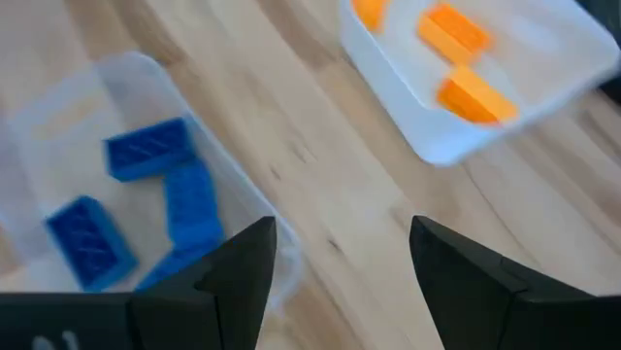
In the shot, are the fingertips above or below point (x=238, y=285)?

The fingertips appear above point (x=238, y=285) in the shot.

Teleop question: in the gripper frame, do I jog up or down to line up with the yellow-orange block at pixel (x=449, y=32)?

You'd move up.

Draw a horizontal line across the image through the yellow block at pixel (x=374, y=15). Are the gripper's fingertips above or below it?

The gripper's fingertips appear below the yellow block at pixel (x=374, y=15) in the image.

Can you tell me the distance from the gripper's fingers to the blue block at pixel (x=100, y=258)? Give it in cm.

19.7 cm from the fingertips.

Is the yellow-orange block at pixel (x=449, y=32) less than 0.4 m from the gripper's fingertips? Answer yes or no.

yes

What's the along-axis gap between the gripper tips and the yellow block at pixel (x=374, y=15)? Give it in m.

About 0.231 m along the axis.

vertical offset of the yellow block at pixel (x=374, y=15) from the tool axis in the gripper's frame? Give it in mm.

You'd move 94 mm up.

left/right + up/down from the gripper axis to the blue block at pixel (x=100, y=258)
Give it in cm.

Go 16.0 cm to the left and 7.4 cm down.

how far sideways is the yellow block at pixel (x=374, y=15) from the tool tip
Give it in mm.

Just about 44 mm to the right.

